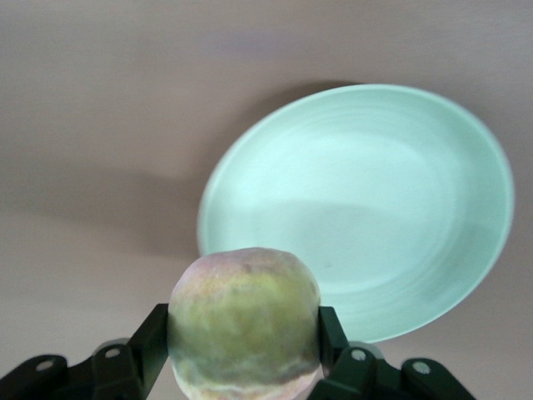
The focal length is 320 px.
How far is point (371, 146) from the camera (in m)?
0.227
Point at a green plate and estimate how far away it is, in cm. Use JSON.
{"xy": [380, 182], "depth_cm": 24.0}
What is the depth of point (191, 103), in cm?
22.0
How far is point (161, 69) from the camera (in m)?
0.211
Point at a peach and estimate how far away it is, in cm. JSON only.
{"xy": [243, 306], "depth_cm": 12.0}
